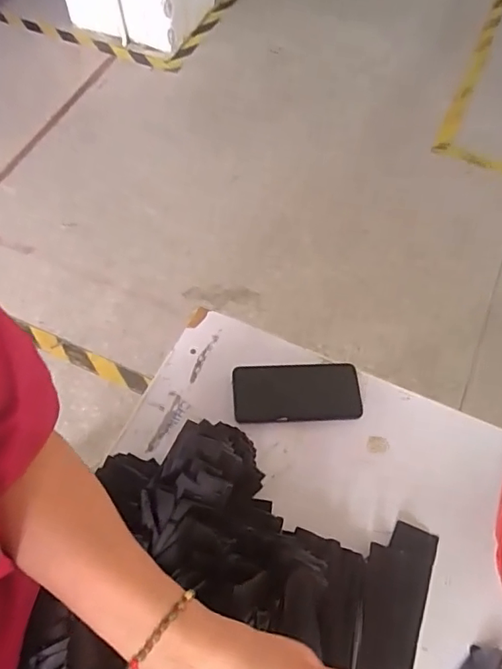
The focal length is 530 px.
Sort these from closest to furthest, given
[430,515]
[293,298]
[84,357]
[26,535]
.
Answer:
1. [26,535]
2. [430,515]
3. [84,357]
4. [293,298]

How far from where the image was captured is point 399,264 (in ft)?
6.119

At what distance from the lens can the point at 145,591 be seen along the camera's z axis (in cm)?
35.7

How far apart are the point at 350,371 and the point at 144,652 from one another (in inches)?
17.69

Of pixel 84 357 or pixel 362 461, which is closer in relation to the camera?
pixel 362 461

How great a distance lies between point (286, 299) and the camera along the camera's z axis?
5.814 ft

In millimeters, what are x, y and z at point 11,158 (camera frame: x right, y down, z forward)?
(-978, -717, 2163)

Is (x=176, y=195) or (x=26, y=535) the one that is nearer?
(x=26, y=535)

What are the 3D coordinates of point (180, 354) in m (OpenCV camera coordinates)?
(-0.099, 0.028, 0.741)

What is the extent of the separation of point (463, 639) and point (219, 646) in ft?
1.154

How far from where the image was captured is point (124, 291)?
5.965ft

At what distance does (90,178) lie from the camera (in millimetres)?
1951

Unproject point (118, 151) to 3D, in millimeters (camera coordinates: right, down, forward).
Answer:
(-510, -702, 2045)

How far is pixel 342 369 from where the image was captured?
0.714 meters

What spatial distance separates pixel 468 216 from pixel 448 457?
1817 millimetres

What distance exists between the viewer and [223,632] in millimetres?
361

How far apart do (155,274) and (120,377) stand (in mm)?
374

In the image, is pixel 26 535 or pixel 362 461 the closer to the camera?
pixel 26 535

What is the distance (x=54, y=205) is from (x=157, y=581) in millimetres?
1847

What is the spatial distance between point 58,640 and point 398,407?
467 mm

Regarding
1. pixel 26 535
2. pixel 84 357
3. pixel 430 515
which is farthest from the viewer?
pixel 84 357

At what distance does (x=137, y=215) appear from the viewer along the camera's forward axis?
1826 mm

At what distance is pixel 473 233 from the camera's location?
221.2 centimetres
